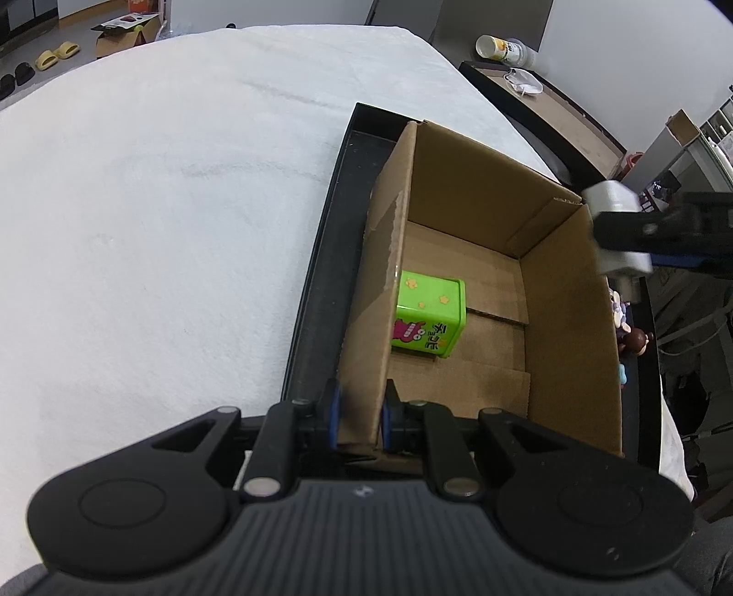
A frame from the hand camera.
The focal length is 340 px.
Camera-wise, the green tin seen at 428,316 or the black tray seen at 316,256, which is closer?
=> green tin
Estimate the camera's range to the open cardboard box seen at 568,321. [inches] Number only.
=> 8.2
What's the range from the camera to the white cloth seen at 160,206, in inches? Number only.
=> 9.0
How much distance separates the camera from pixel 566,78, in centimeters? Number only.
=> 66.1
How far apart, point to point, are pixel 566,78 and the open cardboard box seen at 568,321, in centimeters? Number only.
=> 88.8
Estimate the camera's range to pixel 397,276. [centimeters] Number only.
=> 13.9
